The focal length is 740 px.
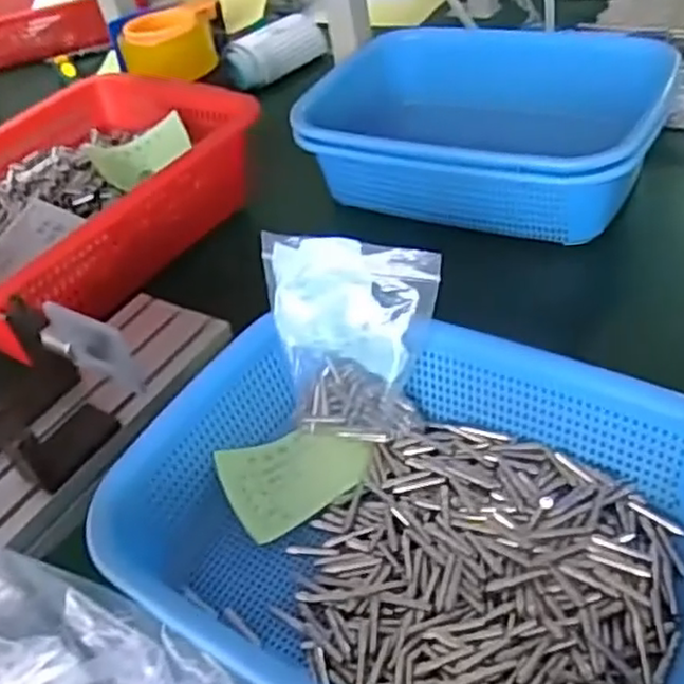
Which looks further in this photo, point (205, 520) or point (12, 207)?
point (12, 207)

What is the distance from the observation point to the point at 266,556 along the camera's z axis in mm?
411

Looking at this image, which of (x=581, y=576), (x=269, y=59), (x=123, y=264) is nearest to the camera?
(x=581, y=576)

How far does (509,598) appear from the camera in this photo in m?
0.354

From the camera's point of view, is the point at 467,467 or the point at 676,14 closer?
the point at 467,467

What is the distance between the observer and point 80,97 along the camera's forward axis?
69.5cm

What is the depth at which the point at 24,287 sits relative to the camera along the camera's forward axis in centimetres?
49.1

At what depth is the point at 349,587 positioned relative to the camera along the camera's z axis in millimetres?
379

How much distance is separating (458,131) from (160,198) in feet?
1.007

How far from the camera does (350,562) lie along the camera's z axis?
39.2cm

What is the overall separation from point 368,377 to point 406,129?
1.142 feet

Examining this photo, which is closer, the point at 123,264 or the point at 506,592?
the point at 506,592

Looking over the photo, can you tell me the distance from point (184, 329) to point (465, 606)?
0.900 ft

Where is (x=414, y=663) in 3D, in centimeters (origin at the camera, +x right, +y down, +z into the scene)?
(3.3, 14.5, 33.6)

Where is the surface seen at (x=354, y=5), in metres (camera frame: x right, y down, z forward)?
(0.012, -0.314, 0.689)

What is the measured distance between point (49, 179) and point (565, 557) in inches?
20.08

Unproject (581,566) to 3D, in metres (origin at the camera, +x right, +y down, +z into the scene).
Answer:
(0.116, 0.108, 0.358)

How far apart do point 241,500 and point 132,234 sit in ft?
0.810

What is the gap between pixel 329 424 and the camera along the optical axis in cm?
44.6

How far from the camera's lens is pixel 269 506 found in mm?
422

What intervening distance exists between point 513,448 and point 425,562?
0.283ft

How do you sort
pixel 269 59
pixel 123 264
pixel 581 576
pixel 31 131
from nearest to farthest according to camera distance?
1. pixel 581 576
2. pixel 123 264
3. pixel 31 131
4. pixel 269 59

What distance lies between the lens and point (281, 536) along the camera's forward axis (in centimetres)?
41.4
